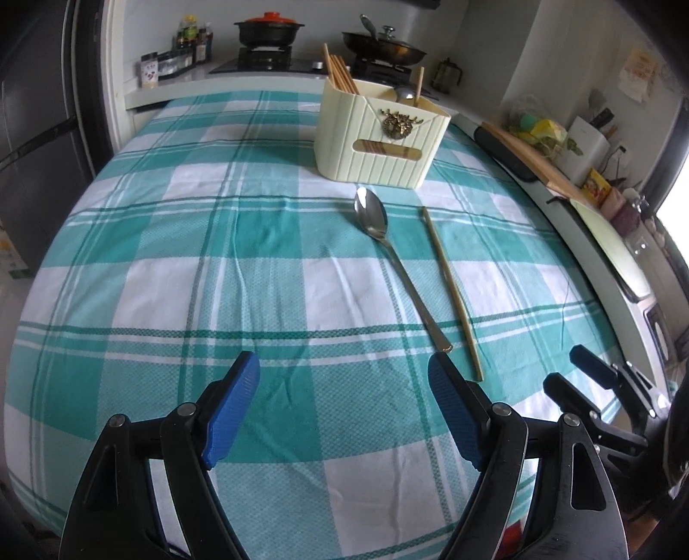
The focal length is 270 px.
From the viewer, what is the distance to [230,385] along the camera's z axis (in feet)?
0.282

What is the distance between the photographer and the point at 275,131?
0.415 m

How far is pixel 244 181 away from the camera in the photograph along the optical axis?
0.306 metres

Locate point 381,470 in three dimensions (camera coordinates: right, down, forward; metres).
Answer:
(0.027, 0.128, 0.150)

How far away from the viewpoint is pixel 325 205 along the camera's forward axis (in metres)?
0.304

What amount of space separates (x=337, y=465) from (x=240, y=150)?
0.419 metres

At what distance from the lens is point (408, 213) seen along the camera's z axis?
33.1 centimetres

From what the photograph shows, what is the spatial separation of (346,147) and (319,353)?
0.814ft

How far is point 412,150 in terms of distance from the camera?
31.4cm

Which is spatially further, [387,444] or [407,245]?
[407,245]

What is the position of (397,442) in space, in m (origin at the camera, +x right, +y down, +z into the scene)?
(0.039, 0.113, 0.164)

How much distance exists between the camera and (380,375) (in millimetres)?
195

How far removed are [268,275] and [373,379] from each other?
0.126 metres

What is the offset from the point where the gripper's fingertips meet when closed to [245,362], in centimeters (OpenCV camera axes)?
(-4.0, -0.3, -2.8)

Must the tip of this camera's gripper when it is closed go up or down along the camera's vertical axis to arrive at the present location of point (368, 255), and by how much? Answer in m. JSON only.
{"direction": "up", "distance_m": 0.065}

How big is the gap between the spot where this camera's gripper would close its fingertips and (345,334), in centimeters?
8.0

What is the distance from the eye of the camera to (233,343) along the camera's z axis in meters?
0.187

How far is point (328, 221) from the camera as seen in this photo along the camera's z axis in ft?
0.945

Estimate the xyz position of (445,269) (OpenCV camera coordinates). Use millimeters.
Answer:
(113, -17, 278)

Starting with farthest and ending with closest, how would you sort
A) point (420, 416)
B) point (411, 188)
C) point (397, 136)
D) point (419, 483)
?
point (411, 188), point (397, 136), point (420, 416), point (419, 483)

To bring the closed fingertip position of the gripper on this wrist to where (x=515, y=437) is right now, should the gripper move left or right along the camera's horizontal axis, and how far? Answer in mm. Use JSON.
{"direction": "right", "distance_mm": 51}

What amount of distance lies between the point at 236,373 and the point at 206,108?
64.5cm

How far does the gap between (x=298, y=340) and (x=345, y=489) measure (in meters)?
0.117

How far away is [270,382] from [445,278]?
0.672ft

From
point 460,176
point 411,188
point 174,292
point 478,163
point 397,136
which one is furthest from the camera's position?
point 478,163

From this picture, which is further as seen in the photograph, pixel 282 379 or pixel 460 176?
pixel 460 176

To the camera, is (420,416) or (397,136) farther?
(397,136)
